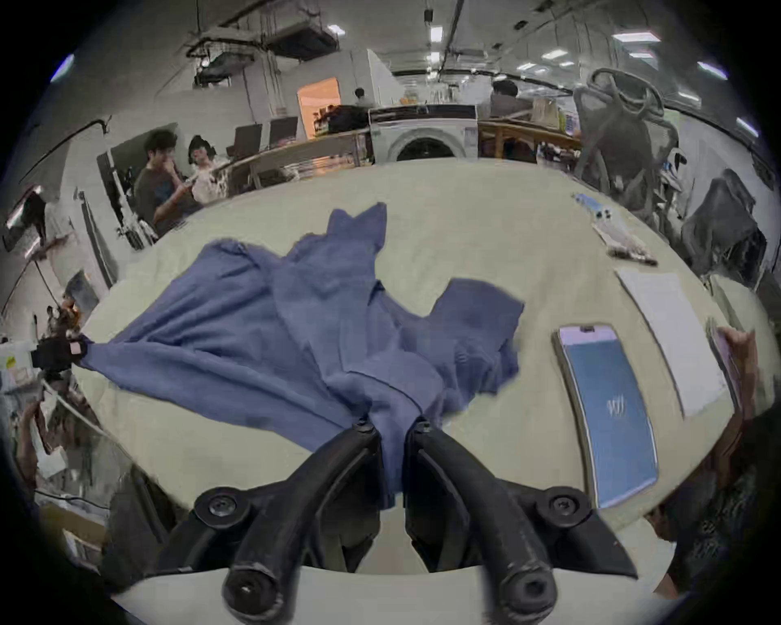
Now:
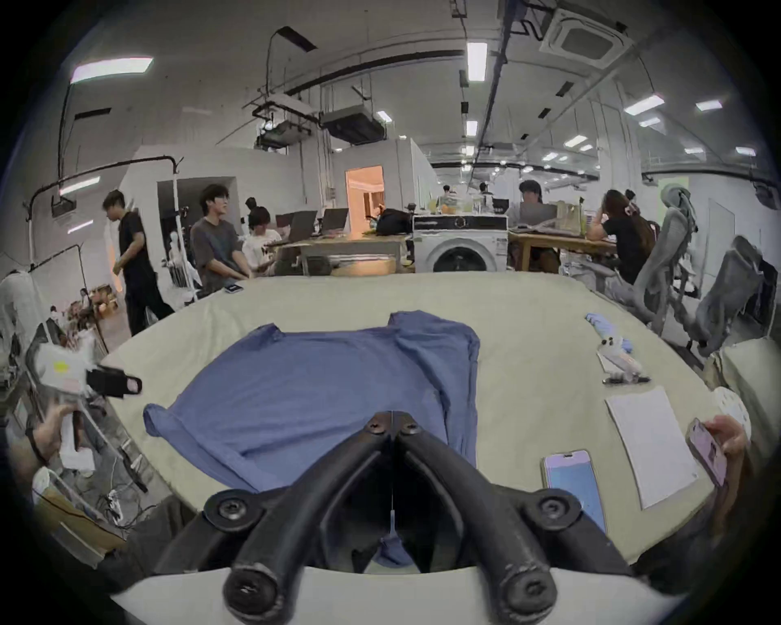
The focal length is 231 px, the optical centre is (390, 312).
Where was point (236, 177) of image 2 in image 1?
[178, 122]
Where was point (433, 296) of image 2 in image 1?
[394, 177]
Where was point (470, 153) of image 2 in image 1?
[435, 59]
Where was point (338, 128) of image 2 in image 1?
[284, 48]
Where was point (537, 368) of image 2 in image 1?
[524, 231]
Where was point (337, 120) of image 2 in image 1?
[282, 39]
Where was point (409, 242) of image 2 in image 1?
[366, 136]
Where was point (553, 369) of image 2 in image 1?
[544, 233]
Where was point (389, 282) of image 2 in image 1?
[349, 177]
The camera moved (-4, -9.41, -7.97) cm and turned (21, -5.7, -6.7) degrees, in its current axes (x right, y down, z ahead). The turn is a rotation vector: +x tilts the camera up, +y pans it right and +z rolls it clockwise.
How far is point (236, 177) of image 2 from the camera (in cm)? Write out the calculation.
Same point in image 1: (178, 122)
Lens distortion: too large to triangulate
Depth ≈ 382.4 cm
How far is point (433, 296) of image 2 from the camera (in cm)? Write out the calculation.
Same point in image 1: (394, 177)
Lens distortion: too large to triangulate
Depth ≈ 80.1 cm
